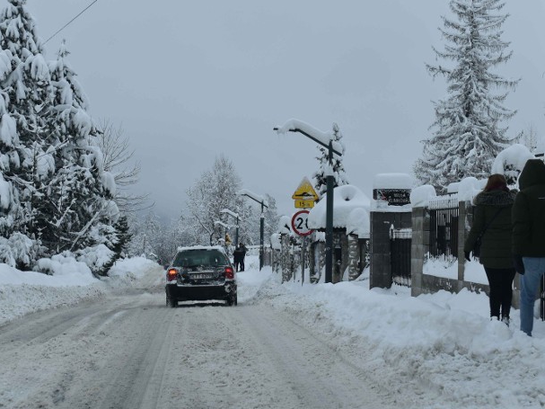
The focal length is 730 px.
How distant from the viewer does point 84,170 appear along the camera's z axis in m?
32.3

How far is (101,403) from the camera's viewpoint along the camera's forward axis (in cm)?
618

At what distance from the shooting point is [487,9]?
42.1 m

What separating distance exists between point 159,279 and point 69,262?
1692 centimetres

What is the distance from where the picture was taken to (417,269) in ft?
51.8

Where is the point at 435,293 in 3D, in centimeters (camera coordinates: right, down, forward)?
(315, 172, 1430)

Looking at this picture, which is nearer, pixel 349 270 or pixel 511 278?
pixel 511 278

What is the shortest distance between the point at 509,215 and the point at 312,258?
56.2 feet

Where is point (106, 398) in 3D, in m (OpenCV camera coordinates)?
(-1.46, 1.70, 6.37)

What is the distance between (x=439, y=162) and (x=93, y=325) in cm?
3314

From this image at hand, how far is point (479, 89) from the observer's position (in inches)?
1607

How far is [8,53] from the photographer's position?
1112 inches

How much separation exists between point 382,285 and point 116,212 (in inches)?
728

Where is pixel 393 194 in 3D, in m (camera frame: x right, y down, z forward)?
(2.98, -0.24, 18.13)

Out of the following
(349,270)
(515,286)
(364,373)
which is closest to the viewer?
(364,373)

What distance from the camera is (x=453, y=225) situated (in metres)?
13.9

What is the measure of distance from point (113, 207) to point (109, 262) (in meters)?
2.60

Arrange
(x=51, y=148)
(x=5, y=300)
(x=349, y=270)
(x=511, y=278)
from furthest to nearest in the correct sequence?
1. (x=51, y=148)
2. (x=349, y=270)
3. (x=5, y=300)
4. (x=511, y=278)

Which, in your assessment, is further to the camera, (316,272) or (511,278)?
(316,272)

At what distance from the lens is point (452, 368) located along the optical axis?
697cm

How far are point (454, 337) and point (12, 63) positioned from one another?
82.8ft

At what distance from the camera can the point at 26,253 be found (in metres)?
27.9

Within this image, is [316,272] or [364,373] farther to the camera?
[316,272]
